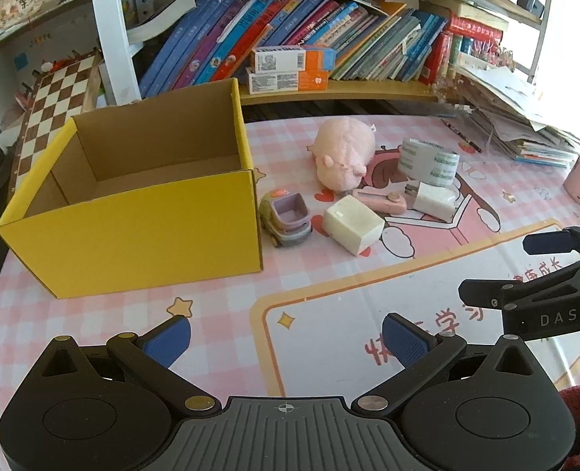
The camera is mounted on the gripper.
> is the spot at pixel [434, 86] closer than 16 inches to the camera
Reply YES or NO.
NO
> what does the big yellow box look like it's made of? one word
Cardboard
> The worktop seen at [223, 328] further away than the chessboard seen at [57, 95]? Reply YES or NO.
NO
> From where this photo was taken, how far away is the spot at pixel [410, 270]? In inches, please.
About 11.1 inches from the camera.
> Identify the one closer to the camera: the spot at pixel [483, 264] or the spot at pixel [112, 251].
That would be the spot at pixel [112, 251].
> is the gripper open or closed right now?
It's open.
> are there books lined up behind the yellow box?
Yes, there's a row of books on a shelf behind it.
